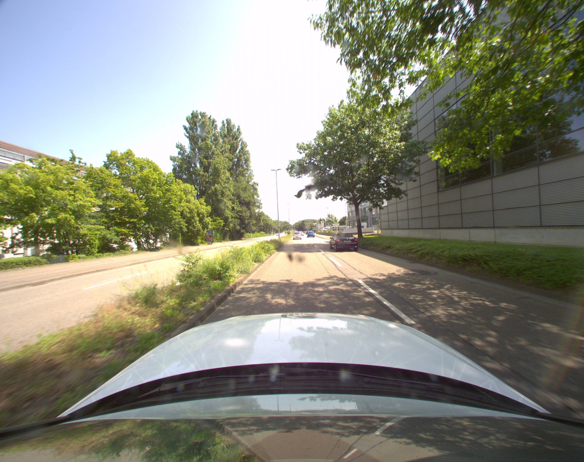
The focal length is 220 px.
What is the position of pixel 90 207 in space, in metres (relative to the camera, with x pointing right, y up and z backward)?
(-14.26, 1.50, -15.14)

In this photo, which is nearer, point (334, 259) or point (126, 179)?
point (334, 259)

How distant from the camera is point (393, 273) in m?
7.45

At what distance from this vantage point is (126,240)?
2079 centimetres

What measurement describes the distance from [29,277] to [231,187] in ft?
125

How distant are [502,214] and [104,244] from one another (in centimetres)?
3005

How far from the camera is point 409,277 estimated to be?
6755mm

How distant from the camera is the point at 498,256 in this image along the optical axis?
628 cm

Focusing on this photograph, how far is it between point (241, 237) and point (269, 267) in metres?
53.5

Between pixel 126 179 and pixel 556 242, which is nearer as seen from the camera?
pixel 556 242

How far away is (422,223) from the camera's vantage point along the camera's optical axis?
2294cm

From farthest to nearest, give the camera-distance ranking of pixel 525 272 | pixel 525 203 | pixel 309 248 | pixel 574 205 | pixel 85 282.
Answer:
pixel 309 248 → pixel 525 203 → pixel 574 205 → pixel 85 282 → pixel 525 272

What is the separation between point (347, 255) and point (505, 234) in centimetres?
1039

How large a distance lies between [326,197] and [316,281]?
16.8m

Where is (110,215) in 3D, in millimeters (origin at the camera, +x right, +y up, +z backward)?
(-16825, 1235, -19833)

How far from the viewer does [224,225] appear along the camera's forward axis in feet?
149

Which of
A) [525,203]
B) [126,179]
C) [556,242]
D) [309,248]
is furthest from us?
[126,179]

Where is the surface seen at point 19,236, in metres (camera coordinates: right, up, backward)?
(-20.57, -0.47, -16.27)

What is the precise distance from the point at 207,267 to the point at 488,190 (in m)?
18.3

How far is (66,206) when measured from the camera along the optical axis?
49.2 ft

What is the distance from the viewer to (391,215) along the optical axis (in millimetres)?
30164

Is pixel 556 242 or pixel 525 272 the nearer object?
pixel 525 272

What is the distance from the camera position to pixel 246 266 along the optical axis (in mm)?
7684
